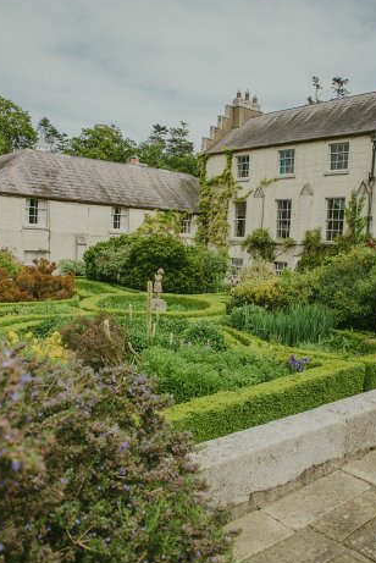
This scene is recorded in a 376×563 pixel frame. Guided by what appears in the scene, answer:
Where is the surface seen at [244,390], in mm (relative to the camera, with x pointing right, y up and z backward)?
(611, -1168, -4825)

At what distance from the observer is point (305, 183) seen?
23.3 meters

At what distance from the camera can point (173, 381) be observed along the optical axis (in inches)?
197

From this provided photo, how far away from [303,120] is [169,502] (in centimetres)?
2532

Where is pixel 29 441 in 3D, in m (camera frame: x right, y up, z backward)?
(-0.65, -0.65, -1.83)

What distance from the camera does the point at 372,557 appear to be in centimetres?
310

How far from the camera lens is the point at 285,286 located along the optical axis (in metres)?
10.2

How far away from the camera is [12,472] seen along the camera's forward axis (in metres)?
1.61

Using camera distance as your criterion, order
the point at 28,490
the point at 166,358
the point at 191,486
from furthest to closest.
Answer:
the point at 166,358, the point at 191,486, the point at 28,490

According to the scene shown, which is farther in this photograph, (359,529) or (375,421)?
(375,421)

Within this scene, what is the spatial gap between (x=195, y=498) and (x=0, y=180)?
22203 mm

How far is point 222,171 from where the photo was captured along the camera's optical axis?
27.3 meters

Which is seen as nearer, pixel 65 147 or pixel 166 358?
pixel 166 358

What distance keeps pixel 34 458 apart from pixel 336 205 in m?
22.9

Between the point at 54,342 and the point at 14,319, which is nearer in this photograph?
the point at 54,342

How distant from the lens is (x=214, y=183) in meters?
27.7

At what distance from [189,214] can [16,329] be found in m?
21.5

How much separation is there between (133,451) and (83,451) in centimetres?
38

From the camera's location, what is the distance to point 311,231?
22915 millimetres

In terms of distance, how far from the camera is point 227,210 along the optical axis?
2712 centimetres

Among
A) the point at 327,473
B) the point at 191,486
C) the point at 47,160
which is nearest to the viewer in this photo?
the point at 191,486

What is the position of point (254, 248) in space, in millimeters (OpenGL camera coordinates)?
(3721, 1842, -25230)

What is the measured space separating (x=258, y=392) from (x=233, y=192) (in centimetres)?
2302
